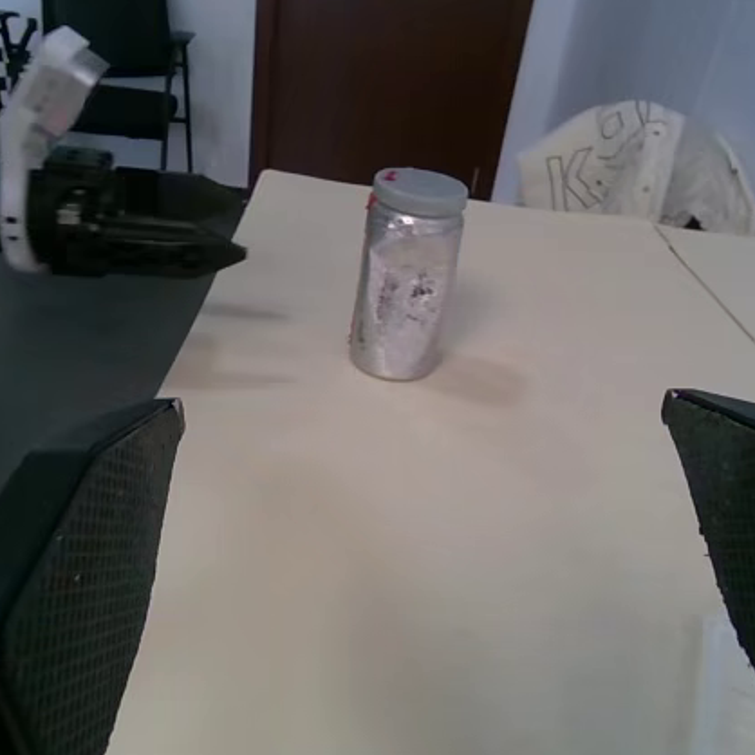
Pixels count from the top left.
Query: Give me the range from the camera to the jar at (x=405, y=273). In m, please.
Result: About 0.381 meters from the camera.
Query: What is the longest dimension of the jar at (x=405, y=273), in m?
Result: About 0.116 meters, I think.
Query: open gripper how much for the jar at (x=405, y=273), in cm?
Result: That'd be about 5.2 centimeters.
